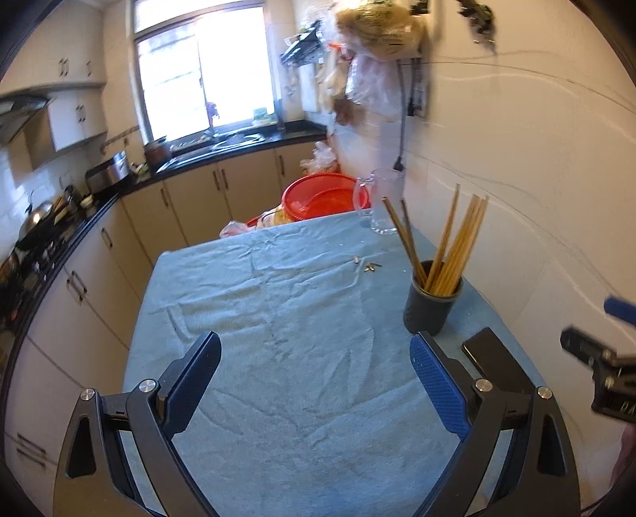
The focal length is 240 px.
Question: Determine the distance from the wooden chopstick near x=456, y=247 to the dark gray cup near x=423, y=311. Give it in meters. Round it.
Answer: About 0.11 meters

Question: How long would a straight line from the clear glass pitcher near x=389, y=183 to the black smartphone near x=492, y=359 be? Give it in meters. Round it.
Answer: About 0.42 meters

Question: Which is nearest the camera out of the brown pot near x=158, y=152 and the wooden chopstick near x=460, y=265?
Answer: The wooden chopstick

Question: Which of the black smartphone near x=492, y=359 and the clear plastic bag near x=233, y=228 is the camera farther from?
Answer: The clear plastic bag

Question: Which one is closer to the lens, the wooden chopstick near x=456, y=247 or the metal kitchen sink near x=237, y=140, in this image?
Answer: The wooden chopstick

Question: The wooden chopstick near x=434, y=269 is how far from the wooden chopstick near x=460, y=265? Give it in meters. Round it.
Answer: About 0.04 meters

